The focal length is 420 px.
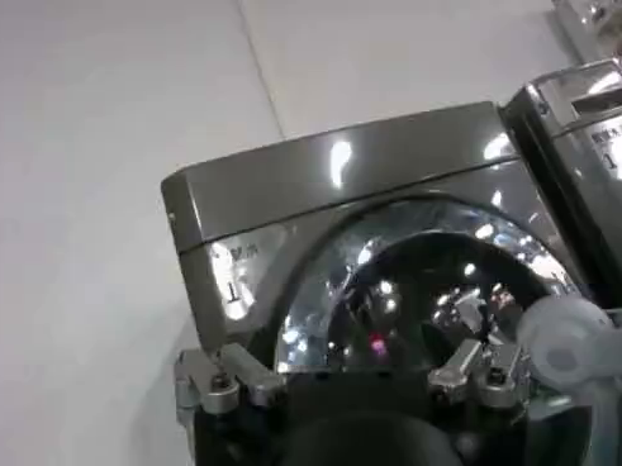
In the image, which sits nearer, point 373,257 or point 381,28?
point 373,257

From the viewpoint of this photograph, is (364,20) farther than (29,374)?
Yes

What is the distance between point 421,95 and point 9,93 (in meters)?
1.939

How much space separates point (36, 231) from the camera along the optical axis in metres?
1.678

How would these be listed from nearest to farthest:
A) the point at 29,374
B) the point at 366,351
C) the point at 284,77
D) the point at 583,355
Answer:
1. the point at 583,355
2. the point at 366,351
3. the point at 29,374
4. the point at 284,77

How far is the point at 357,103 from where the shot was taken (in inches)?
83.22

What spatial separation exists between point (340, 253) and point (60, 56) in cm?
202.1

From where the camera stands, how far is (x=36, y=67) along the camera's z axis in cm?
197.4

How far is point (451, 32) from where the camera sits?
7.865 feet

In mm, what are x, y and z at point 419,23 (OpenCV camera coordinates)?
(632, -1210, 2393)

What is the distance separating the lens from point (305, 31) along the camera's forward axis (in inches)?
89.29

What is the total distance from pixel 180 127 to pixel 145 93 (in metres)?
0.253

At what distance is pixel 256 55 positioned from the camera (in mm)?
2158

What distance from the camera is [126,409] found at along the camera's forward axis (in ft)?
4.771

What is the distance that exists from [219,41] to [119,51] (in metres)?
0.481

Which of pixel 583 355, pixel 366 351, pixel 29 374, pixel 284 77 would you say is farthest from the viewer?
pixel 284 77

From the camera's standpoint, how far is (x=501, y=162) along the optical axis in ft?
2.576

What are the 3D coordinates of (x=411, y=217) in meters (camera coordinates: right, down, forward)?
(0.166, -0.026, 0.686)

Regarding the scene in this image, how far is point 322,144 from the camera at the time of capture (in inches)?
29.26

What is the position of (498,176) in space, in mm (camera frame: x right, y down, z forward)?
(352, -106, 769)

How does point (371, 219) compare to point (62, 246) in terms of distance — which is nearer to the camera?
point (371, 219)

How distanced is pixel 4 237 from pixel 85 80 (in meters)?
0.804

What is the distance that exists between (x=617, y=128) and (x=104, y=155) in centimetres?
182.9
